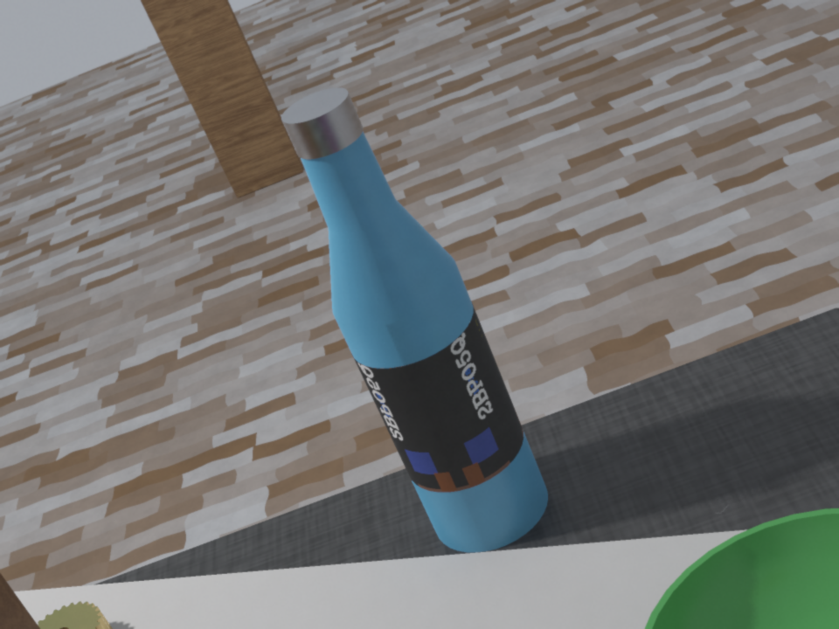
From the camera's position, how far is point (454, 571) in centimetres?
61.5

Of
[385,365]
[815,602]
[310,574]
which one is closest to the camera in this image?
[815,602]

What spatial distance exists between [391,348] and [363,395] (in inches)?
68.32

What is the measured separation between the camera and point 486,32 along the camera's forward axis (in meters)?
3.634

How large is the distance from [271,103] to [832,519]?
2.765 m

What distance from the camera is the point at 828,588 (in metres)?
0.508

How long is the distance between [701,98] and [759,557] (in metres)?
2.399

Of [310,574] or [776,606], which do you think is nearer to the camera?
[776,606]

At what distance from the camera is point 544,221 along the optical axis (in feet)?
8.477

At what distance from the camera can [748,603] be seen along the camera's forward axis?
51.1cm

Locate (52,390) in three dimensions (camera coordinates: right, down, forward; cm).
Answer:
(-78.7, 16.2, 274.1)

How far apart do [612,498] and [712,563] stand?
110mm

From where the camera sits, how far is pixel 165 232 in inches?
127.90

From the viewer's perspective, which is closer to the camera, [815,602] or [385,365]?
[815,602]

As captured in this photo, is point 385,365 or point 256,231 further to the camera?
point 256,231

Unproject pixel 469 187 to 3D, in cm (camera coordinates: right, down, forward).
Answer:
(11.2, -28.3, 283.7)

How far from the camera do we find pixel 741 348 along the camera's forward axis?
68.0cm

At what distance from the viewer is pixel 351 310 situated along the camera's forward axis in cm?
55.7

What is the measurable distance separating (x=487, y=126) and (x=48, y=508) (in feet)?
4.536

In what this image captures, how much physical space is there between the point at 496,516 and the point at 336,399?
1.709 meters

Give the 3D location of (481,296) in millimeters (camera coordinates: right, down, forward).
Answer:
(117, -34, 2426)

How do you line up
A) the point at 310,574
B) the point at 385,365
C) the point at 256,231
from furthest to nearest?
the point at 256,231 → the point at 310,574 → the point at 385,365

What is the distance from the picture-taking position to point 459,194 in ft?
9.274
